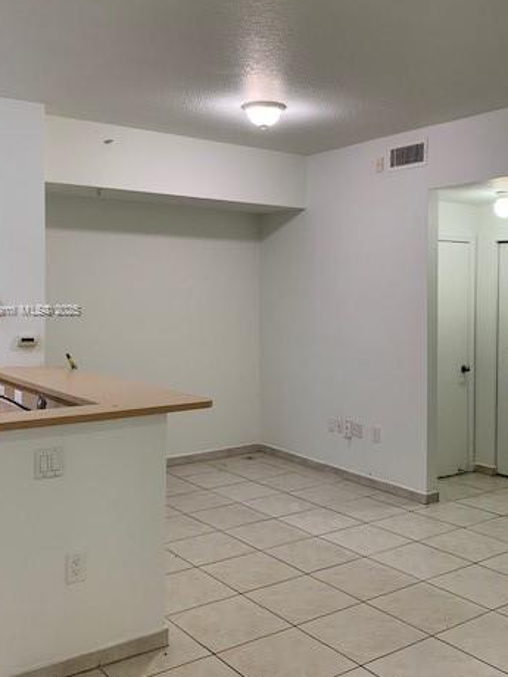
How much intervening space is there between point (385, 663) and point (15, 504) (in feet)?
5.28

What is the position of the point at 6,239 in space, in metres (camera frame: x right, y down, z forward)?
(-1.53, -0.62, 4.42)

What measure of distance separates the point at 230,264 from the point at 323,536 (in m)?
2.87

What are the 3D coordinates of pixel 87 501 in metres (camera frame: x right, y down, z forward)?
(-0.66, 0.64, 2.87)

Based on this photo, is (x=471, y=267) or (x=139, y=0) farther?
(x=471, y=267)

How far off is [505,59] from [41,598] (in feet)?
10.6

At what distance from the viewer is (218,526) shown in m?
4.69

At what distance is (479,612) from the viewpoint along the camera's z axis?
3.42m

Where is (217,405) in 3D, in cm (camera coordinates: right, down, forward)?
(-34, 61, 657)

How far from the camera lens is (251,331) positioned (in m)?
6.72

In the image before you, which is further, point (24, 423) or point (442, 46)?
point (442, 46)

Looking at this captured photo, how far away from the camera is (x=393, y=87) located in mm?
4018

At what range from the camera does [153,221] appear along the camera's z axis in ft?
19.8

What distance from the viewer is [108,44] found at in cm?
334

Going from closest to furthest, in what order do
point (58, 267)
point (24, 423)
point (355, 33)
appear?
point (24, 423)
point (355, 33)
point (58, 267)

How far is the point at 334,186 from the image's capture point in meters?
5.81

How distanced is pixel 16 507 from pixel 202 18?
6.98 ft

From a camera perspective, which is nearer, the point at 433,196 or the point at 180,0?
the point at 180,0

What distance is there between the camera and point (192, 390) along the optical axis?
637 centimetres

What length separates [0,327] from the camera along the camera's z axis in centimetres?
446

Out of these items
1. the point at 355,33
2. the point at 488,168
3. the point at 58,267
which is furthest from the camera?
the point at 58,267

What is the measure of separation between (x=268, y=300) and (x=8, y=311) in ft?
9.00

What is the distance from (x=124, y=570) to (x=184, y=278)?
359 cm
